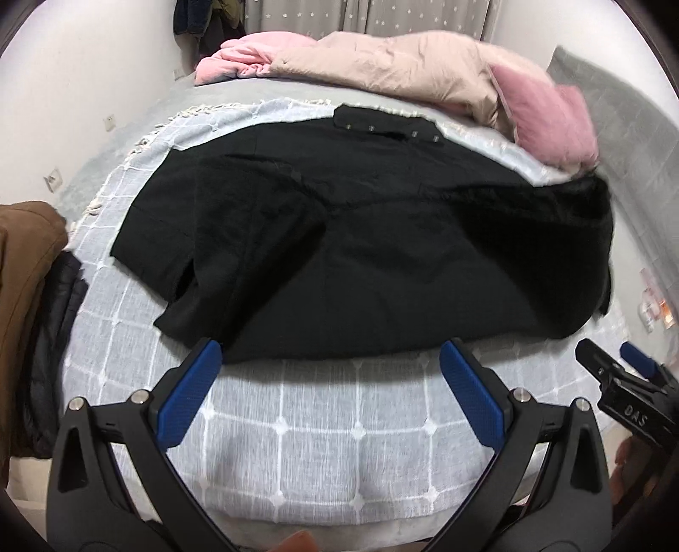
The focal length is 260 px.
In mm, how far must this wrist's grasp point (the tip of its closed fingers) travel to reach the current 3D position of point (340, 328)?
79

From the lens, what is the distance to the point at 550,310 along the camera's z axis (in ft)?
0.711

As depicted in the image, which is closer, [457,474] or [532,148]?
[457,474]

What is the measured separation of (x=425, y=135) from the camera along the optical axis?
0.467m

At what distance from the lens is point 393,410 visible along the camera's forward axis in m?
0.199

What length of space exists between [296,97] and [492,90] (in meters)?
0.659

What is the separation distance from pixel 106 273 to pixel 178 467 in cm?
24.1

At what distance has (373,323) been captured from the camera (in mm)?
213

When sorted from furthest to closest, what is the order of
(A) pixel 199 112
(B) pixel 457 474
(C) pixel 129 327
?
(A) pixel 199 112 > (C) pixel 129 327 > (B) pixel 457 474

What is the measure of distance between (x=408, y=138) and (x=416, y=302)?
0.371 meters

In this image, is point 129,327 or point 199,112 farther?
point 199,112

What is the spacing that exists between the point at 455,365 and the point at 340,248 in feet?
0.563

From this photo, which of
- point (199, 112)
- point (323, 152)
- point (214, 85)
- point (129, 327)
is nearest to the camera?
point (129, 327)

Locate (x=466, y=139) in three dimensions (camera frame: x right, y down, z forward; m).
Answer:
(0.363, -0.360, 0.563)

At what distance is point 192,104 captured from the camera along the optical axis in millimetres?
547

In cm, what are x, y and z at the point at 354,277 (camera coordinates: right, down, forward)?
(2.2, 0.3, 23.5)

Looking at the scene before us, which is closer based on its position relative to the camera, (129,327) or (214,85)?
(129,327)

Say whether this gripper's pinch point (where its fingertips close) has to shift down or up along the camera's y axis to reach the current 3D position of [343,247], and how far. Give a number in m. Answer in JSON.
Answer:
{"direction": "up", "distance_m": 0.061}

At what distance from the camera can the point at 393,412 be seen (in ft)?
0.649

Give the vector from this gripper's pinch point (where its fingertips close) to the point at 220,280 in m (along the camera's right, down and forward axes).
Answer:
(-0.076, -0.031, 0.040)

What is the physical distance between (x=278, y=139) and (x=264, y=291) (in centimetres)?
29.7

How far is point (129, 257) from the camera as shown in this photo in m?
0.234

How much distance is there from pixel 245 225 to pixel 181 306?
9.3 centimetres

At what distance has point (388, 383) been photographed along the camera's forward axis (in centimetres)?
21.3

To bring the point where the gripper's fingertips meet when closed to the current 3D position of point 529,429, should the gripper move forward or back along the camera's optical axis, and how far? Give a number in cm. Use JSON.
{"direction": "back", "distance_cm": 8.2}

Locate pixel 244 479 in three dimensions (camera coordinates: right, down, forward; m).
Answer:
(-0.068, 0.163, 0.153)

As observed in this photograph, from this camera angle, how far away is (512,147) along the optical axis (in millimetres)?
553
